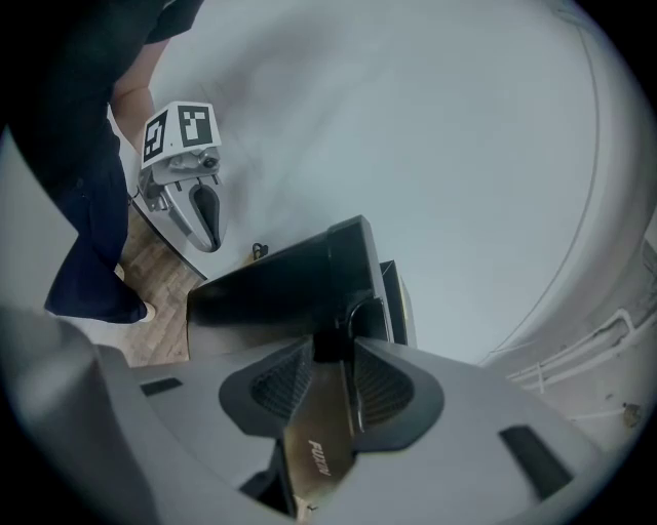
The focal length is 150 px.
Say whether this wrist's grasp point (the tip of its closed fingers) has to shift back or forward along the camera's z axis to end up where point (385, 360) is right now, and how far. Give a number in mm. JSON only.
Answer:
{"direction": "back", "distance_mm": 38}

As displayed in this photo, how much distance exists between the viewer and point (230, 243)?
64.0cm

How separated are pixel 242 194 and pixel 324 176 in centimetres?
29.0

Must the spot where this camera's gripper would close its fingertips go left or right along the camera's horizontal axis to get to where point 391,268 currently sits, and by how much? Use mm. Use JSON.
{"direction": "right", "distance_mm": 95}

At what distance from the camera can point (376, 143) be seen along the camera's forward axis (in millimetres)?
310

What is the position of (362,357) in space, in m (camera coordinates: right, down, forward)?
(0.021, 0.062, 0.091)

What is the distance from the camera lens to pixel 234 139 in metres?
0.334

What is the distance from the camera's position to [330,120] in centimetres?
28.9

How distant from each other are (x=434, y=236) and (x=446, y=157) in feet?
0.805

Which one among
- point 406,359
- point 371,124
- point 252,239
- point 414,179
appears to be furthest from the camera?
point 252,239

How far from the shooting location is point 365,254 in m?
0.110

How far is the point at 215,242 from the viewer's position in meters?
0.184

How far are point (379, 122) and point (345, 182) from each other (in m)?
0.171

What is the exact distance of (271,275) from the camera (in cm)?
13.4

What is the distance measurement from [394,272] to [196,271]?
1.218m

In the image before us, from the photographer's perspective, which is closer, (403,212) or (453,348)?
(403,212)

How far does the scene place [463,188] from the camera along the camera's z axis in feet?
1.073

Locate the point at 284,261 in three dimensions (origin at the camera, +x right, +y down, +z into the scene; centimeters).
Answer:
(-4.0, 0.0, 13.0)

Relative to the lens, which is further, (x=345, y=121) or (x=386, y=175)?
(x=386, y=175)

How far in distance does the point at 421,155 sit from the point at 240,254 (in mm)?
791

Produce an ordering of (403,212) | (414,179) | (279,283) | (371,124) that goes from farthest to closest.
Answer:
(403,212)
(414,179)
(371,124)
(279,283)

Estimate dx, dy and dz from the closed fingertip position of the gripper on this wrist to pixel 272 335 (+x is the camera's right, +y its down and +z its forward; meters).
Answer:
(-0.046, 0.014, 0.021)

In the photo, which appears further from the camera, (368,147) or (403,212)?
(403,212)

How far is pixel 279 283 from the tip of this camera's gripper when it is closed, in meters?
0.056

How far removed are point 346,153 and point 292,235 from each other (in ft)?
1.078

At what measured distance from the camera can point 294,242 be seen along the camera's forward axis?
0.573 m

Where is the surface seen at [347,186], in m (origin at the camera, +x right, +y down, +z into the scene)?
(0.045, -0.209, 0.400)
